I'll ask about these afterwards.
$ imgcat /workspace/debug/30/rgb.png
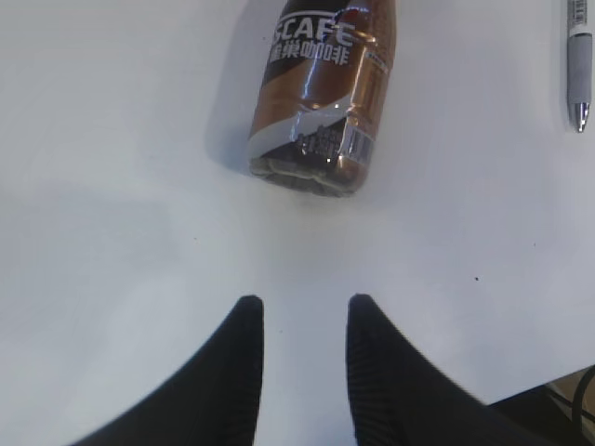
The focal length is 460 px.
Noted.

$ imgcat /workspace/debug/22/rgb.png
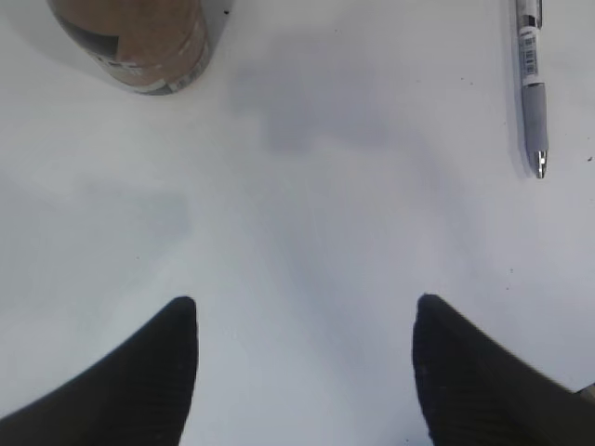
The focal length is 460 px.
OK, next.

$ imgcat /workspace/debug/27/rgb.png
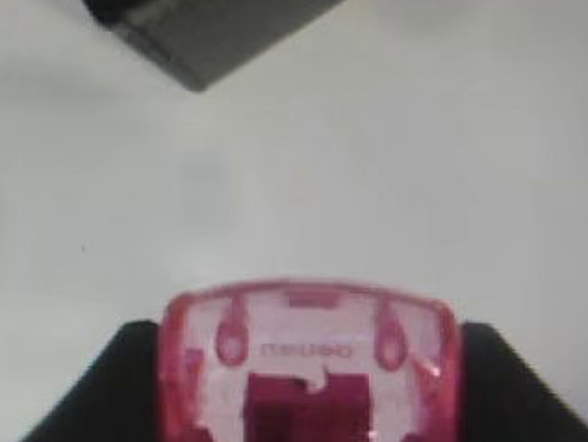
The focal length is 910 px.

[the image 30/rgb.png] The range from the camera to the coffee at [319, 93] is 18.9 centimetres.
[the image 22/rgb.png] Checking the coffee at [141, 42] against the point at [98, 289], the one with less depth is the coffee at [141, 42].
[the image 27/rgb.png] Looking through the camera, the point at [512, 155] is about 23.2 centimetres away.
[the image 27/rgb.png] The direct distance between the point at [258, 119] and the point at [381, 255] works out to 4.7 centimetres.
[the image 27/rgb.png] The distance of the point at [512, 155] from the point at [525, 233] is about 2.0 centimetres.
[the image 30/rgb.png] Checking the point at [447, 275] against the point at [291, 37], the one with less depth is the point at [291, 37].
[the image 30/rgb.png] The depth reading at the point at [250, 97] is 24.5 centimetres.
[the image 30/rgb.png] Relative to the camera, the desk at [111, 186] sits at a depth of 23.5 centimetres.
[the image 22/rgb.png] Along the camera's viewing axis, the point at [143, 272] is 25.8 centimetres out.
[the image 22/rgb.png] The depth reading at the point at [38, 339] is 25.3 centimetres.
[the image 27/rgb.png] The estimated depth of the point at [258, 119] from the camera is 23.3 centimetres.
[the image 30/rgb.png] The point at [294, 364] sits 24.5 centimetres from the camera.
